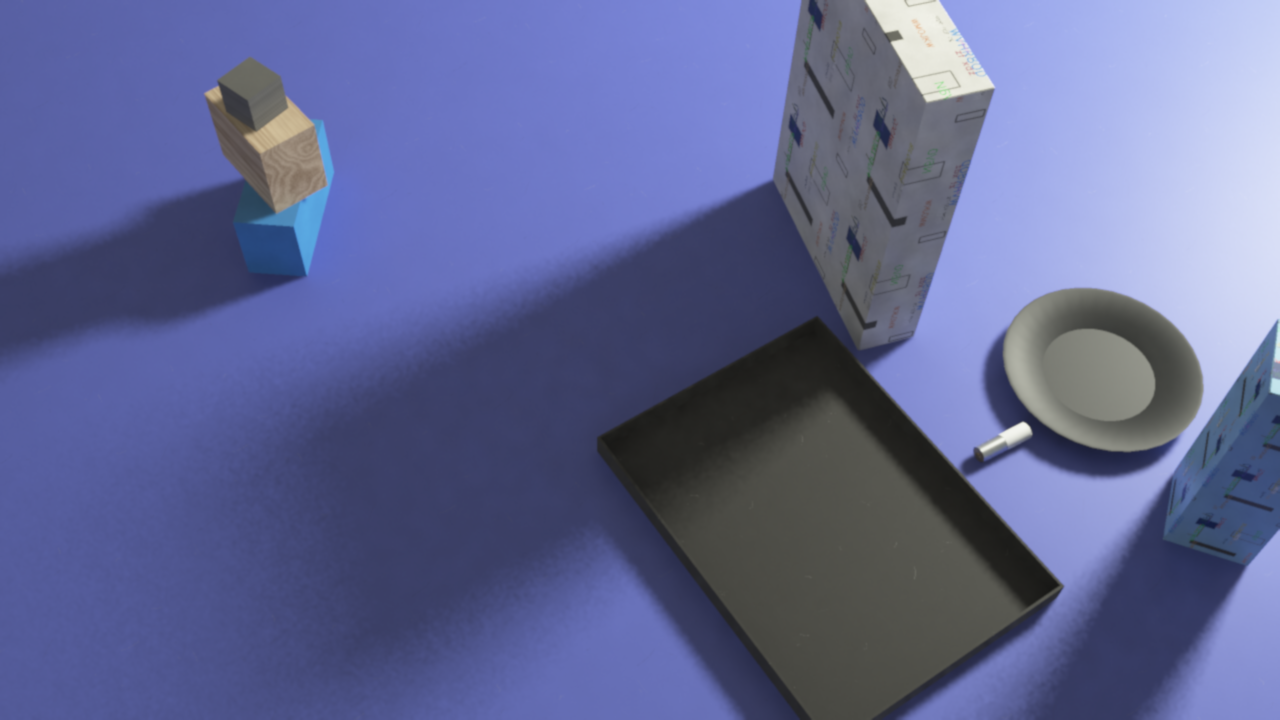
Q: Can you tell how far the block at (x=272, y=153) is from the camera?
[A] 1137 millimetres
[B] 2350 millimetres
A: A
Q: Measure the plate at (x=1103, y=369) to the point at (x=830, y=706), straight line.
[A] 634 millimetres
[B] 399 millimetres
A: B
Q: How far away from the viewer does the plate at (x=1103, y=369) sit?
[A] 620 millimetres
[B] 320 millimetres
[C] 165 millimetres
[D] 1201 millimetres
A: D
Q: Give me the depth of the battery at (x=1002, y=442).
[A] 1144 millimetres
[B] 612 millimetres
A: A
